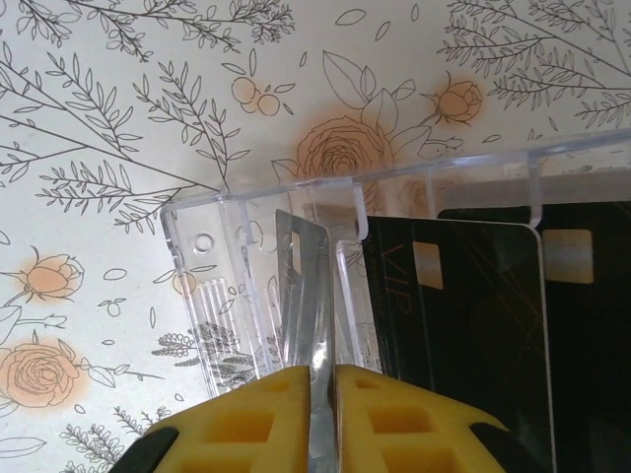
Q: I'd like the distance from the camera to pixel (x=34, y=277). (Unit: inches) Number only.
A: 5.5
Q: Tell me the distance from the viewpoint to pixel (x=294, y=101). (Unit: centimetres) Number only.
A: 14.8
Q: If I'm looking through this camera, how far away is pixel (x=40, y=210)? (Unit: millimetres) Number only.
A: 137
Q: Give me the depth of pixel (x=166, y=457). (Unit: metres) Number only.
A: 0.056
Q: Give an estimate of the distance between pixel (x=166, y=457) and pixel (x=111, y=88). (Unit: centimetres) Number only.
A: 12.7
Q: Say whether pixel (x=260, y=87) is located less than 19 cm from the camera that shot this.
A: Yes.
